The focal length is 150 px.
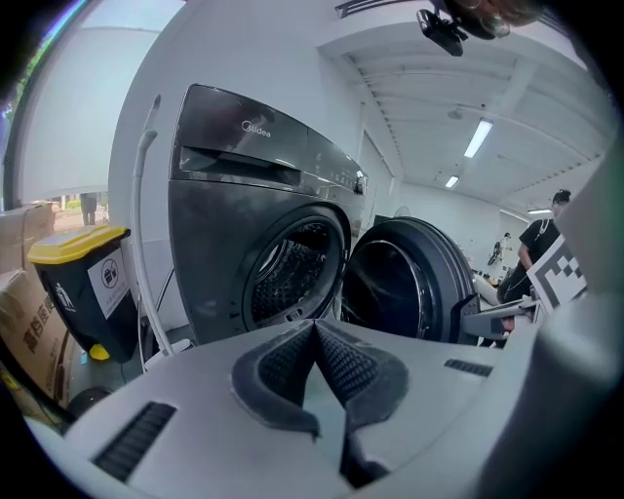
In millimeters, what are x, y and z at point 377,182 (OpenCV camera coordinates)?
(1725, -1723, 3438)

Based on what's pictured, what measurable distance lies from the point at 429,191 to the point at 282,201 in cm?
656.7

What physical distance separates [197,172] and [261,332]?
191mm

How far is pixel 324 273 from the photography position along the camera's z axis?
61.6cm

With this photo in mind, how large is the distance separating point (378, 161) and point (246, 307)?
4.067 m

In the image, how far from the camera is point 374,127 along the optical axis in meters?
2.158

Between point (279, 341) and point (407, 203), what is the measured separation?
21.465ft

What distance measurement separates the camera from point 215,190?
16.5cm

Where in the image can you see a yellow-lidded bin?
[84, 292]

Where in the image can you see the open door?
[409,292]

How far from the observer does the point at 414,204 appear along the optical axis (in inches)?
193.08

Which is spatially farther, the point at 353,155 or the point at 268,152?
the point at 353,155

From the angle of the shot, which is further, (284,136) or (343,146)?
(343,146)

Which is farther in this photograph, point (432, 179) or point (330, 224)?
point (432, 179)

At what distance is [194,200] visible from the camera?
0.491ft

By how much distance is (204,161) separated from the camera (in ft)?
0.478

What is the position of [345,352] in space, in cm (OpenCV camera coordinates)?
(2.0, 6.0, 7.4)

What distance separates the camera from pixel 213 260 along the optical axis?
19.0 centimetres

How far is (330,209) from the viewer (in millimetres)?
368
